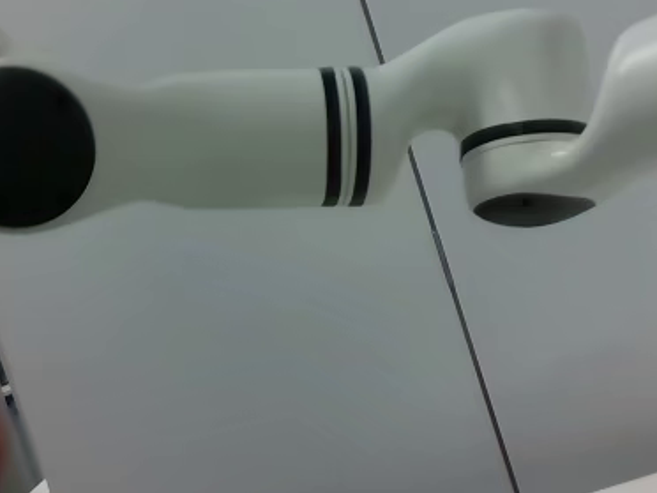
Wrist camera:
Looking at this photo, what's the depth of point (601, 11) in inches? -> About 32.8 in
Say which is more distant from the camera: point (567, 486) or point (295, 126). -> Point (567, 486)
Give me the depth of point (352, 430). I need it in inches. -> About 34.5 in
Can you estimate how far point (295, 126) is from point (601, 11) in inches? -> About 17.7 in
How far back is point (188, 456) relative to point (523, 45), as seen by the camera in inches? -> About 16.9 in
